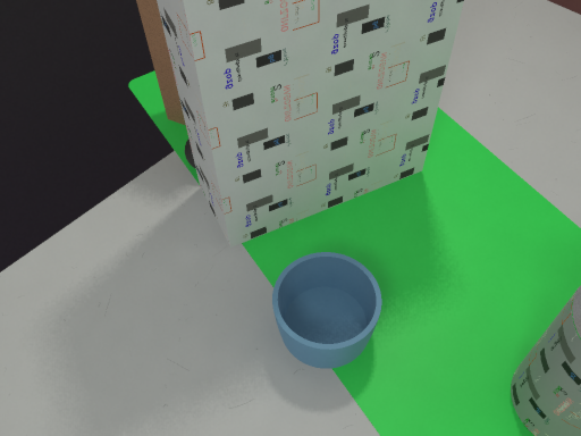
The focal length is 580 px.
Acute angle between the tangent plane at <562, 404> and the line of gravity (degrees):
0
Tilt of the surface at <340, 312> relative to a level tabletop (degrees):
0
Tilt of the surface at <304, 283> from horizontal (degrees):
84
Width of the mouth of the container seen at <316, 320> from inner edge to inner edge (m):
0.067
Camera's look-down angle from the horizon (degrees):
54
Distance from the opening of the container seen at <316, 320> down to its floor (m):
0.038
